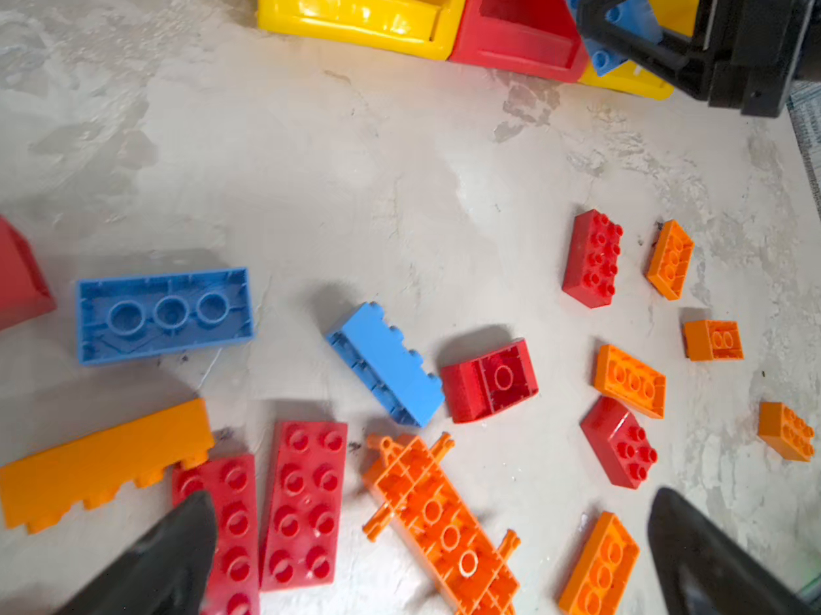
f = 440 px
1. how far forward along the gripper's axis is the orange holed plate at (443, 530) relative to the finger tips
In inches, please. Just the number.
3.0
